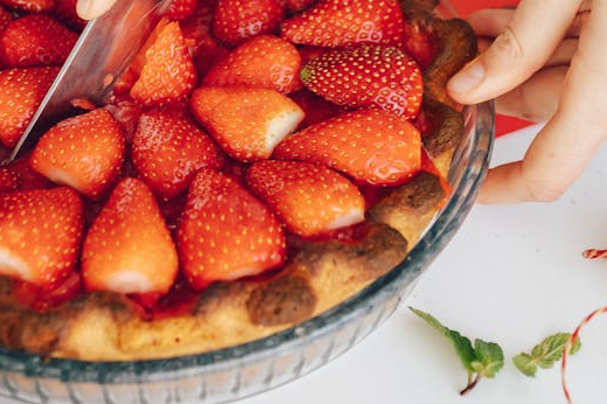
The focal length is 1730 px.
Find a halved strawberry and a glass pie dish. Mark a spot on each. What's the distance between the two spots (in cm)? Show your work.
Halved strawberry: pixel (361, 146), depth ≈ 69.0 cm
Glass pie dish: pixel (144, 371), depth ≈ 61.8 cm
Gap across the image ≈ 11.3 cm
Depth gap = 69.0 - 61.8 = 7.2 cm
Distance = √(gap across the image² + depth gap²) = √(11.3² + 7.2²) = 13.4 cm
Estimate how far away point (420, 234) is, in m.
0.673
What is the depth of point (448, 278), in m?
0.721
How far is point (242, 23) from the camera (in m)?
0.762
